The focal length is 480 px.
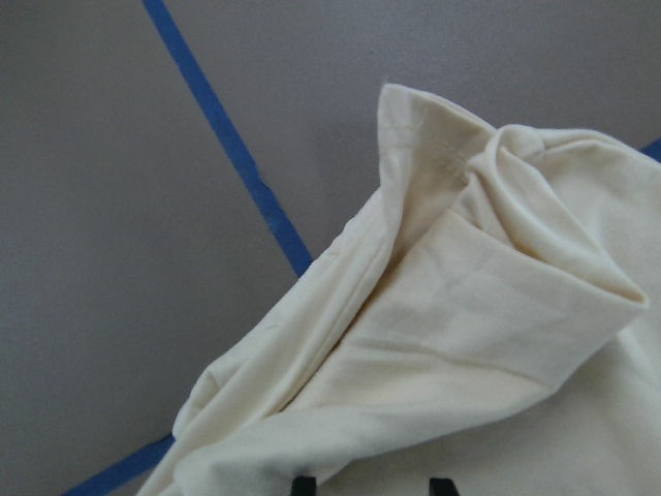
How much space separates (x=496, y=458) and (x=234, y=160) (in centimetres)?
16.9

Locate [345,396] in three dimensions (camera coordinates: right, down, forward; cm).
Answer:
(0.5, 5.3, 16.8)

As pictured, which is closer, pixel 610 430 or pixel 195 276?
pixel 610 430

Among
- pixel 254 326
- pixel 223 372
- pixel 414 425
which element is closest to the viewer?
pixel 414 425

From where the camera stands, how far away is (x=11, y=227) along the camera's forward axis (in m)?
0.253

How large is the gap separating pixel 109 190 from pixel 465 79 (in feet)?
0.595

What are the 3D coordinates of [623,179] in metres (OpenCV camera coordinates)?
(0.102, -0.024, 0.167)

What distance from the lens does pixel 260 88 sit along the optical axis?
23.5 centimetres

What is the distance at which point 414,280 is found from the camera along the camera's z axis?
16.6 cm

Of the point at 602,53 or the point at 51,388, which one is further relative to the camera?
the point at 51,388

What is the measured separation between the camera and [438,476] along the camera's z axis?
0.173 meters

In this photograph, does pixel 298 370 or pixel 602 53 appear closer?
pixel 298 370

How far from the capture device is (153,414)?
0.218 metres

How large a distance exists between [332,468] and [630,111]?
18.2 cm

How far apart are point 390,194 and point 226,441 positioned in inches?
4.24

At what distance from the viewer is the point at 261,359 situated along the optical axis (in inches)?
7.14

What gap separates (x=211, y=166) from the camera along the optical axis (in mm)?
233

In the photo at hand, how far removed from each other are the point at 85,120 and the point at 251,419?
18.3cm

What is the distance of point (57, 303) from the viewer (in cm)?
23.9

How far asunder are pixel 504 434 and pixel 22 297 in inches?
9.31

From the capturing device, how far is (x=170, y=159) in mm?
239

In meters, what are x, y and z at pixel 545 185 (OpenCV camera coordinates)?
(0.067, -0.019, 0.150)

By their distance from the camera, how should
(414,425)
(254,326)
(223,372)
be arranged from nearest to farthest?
(414,425) → (223,372) → (254,326)
